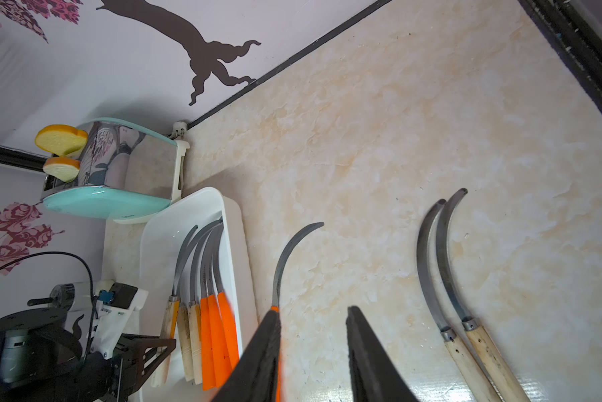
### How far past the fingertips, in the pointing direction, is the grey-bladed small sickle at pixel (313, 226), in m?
The grey-bladed small sickle at pixel (313, 226) is 0.287 meters ahead.

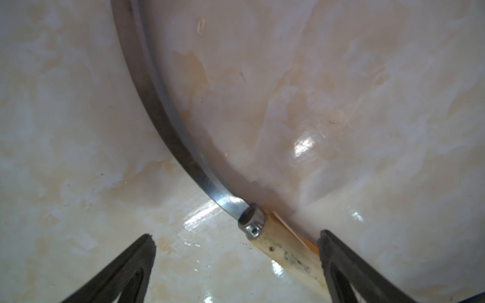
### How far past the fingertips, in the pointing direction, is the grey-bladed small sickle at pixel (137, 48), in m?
The grey-bladed small sickle at pixel (137, 48) is 0.031 meters ahead.

